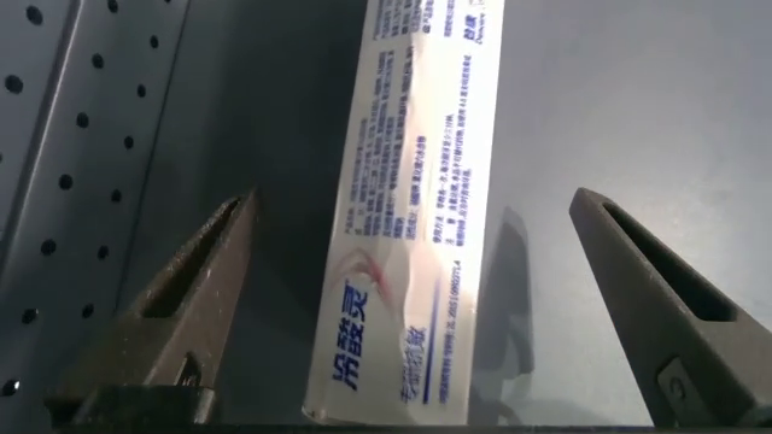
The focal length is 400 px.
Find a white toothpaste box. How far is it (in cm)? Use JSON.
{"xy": [390, 375], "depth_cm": 9.4}
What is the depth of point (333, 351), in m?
0.10
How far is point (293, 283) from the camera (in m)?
0.16
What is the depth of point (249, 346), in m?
0.16
